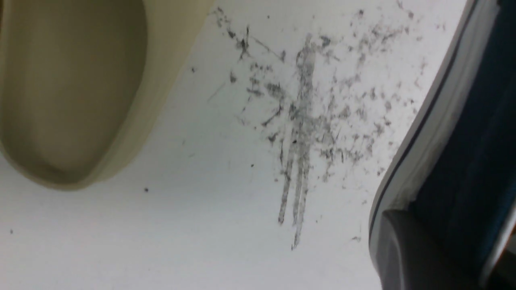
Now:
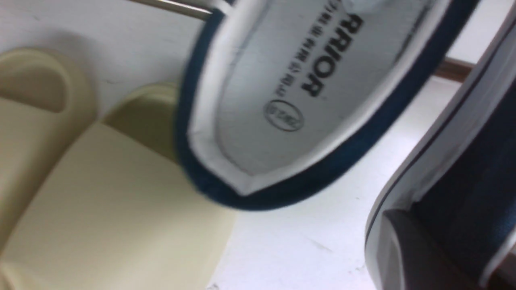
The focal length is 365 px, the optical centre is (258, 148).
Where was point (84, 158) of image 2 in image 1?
out of view
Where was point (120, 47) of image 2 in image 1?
out of view
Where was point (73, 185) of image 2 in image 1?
out of view
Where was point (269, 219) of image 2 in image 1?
out of view
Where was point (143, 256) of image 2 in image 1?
out of view
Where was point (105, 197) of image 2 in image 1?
out of view
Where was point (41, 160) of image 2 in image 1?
out of view
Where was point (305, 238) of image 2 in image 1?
out of view
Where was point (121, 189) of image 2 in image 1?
out of view
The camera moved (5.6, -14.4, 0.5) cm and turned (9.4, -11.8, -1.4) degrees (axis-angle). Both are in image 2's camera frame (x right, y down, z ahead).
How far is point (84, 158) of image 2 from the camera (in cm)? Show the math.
In image 1: out of view, so can't triangulate
Depth by eye ≈ 21.2 cm
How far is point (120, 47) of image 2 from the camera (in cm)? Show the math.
In image 1: out of view, so can't triangulate
Depth by eye ≈ 27.2 cm
